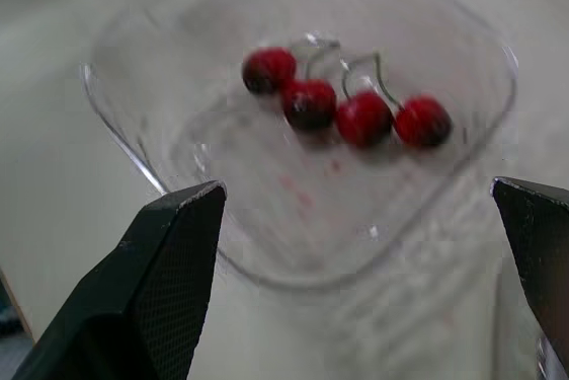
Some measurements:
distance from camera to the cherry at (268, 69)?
21.9 centimetres
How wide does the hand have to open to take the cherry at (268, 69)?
2.9 centimetres
